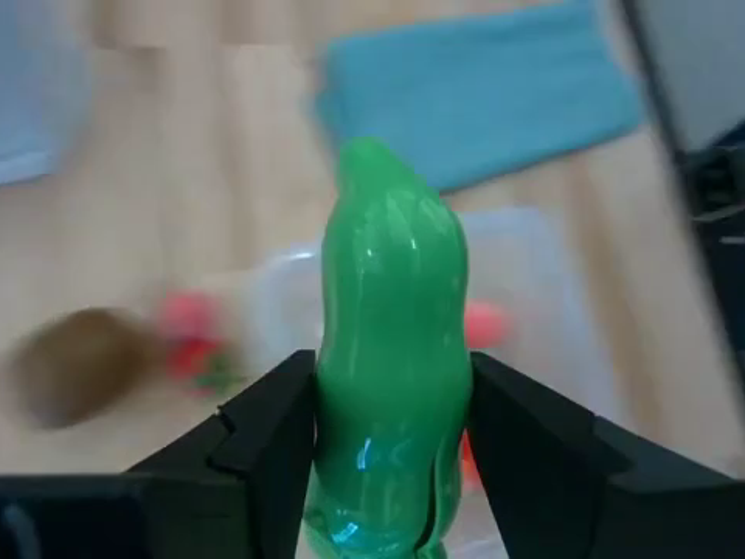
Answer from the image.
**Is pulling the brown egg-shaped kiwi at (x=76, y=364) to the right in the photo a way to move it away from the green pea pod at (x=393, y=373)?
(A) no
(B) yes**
(A)

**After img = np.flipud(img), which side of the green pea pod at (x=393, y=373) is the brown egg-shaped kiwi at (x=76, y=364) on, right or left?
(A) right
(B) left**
(B)

